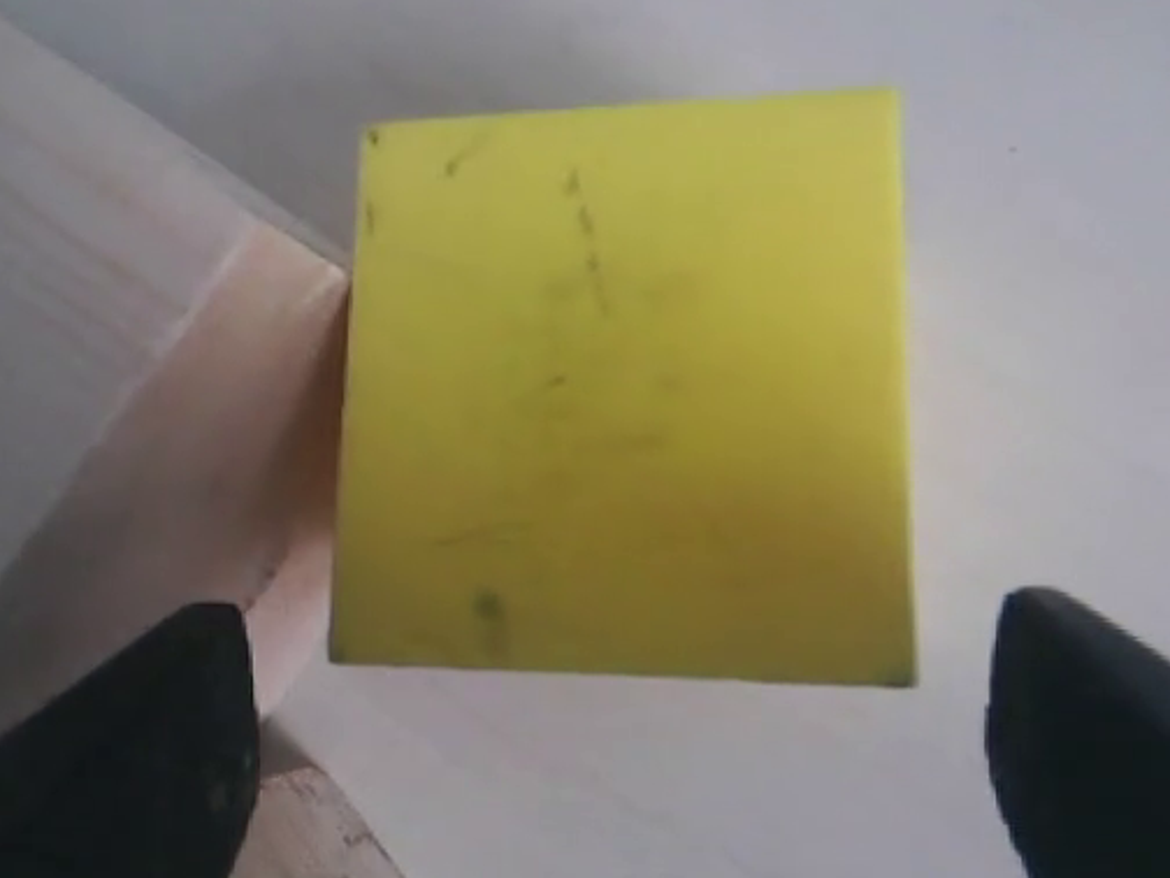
> need width of the yellow cube @ (625, 384)
[centimetres]
5.9
> What's the depth of the large cube @ (33, 314) in this frame? [centimetres]
11.4
